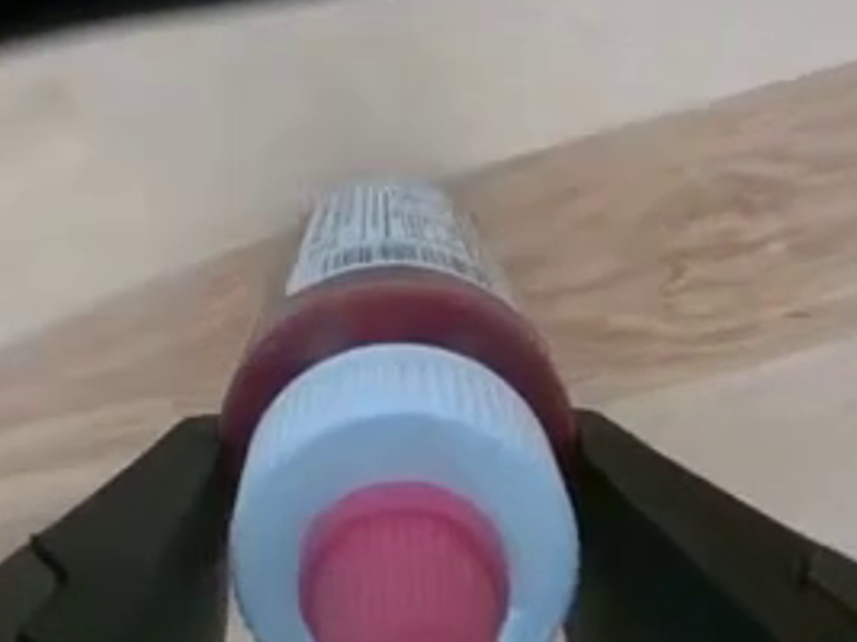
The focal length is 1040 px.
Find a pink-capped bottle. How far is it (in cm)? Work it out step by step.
Location: (396, 415)
Edge pixels: (234, 516), (568, 507)
Span in pixels = sqrt((568 - 234)^2 + (516 - 507)^2) = 334 px
Physical span ≈ 2.6 cm
Distance = focal length * physical span / span in pixels = 1040 * 2.6 / 334 = 8.1 cm
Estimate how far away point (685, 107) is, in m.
0.170
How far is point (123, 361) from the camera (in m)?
0.194
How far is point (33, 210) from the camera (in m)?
0.190
